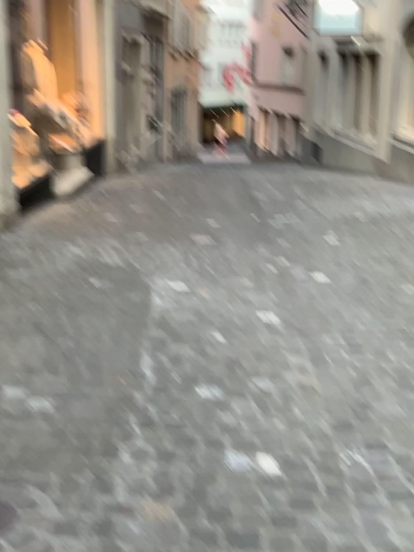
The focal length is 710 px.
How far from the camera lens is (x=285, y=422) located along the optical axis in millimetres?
2902

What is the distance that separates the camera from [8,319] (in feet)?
12.6

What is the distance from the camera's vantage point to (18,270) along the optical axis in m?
4.75

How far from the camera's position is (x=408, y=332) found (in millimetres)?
3939

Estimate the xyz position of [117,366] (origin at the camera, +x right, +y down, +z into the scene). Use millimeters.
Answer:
(-423, 423, 3337)

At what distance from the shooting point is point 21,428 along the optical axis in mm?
2720

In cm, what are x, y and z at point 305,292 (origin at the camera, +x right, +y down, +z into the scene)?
(64, 11, 462)

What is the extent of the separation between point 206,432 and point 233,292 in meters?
1.87

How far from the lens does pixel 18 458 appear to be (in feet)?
8.28

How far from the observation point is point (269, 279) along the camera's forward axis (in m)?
4.91

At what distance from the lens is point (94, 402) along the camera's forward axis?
2960 mm

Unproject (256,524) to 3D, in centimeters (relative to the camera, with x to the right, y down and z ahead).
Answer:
(15, 77, 226)

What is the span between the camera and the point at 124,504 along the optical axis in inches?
90.6
